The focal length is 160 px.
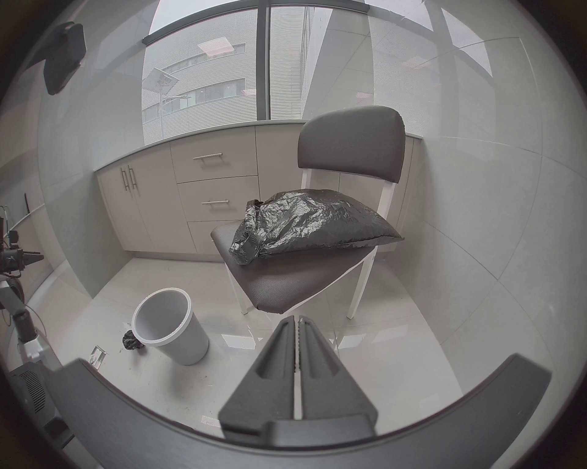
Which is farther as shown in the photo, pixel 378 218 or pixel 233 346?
pixel 233 346

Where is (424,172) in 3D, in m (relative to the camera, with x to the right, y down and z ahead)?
(0.620, -0.294, 0.582)

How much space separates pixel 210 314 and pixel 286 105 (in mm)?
1324

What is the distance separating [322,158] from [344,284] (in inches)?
25.79

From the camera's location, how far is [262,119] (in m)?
0.893

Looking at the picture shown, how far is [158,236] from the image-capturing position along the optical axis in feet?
2.756

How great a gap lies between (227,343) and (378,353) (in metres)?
0.614

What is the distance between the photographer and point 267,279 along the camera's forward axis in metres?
0.264

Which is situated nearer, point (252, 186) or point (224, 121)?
point (252, 186)

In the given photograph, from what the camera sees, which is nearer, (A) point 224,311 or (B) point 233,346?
(B) point 233,346

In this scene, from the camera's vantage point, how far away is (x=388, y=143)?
1.026 feet

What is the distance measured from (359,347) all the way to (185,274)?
103.5 centimetres

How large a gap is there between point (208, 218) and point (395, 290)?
1.099 metres

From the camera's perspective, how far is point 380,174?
0.358 metres

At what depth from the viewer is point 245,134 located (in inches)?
23.39

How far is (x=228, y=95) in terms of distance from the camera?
0.888 m

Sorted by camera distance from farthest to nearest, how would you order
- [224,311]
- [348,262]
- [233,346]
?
[224,311] → [233,346] → [348,262]

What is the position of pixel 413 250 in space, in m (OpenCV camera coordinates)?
(0.633, 0.080, 0.709)

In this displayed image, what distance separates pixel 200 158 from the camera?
61.7 centimetres

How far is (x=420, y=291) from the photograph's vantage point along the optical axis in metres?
0.637

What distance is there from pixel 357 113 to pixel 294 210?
0.330m

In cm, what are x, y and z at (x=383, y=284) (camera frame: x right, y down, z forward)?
(52.1, 28.3, 81.3)

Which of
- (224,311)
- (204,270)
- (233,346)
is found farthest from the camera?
(204,270)
